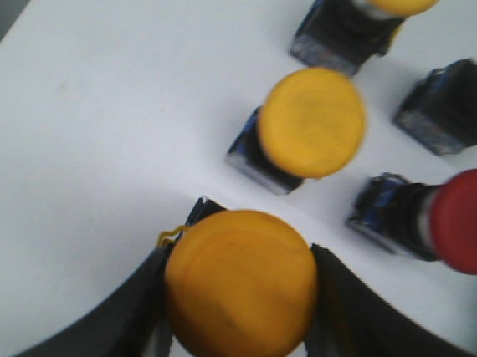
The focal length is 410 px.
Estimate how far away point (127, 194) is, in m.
0.199
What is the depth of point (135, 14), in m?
0.207
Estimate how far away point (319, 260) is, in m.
0.114
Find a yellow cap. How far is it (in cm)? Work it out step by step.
Pixel: (311, 117)
Opposite edges: (311, 68), (311, 177)
Span in pixels = 177 - 68 = 109 px
Actual span ≈ 3.7 cm
Depth = focal length * actual span / span in pixels = 410 * 3.7 / 109 = 13.9 cm
